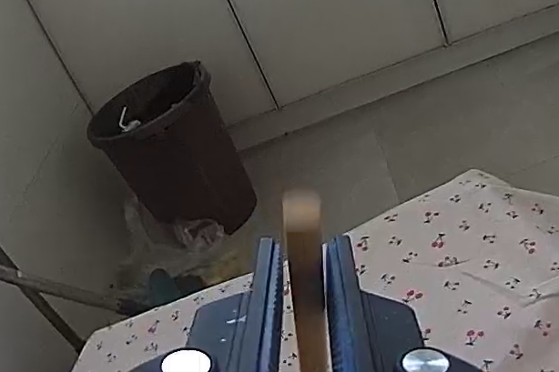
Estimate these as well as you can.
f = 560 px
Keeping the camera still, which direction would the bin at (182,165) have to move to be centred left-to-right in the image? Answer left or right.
right
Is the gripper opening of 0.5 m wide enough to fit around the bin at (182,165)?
yep
